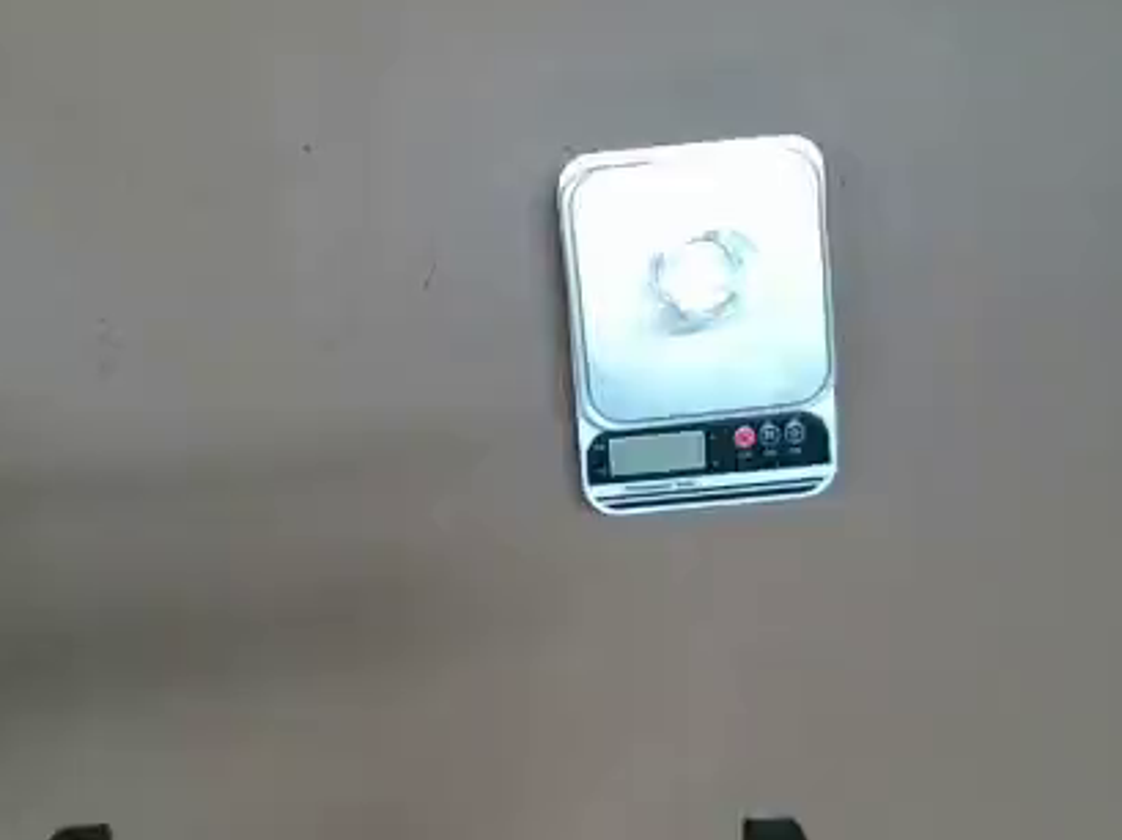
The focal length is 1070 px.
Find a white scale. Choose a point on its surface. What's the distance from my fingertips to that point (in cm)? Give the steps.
Where the fingertips would meet: pixel (439, 827), depth: about 15.6 cm
White scale: pixel (692, 242), depth: about 57.8 cm
Forward = object depth - fingertip depth = 57.8 - 15.6 = 42.2 cm
Right of the fingertips: about 11.5 cm
Down from the fingertips: about -17.0 cm
Straight-line distance = sqrt(forward^2 + right^2 + down^2) = sqrt(42.2^2 + 11.5^2 + (-17.0)^2) = 46.9 cm
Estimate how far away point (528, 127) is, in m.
0.596
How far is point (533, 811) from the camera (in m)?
0.664
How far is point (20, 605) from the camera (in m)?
0.644
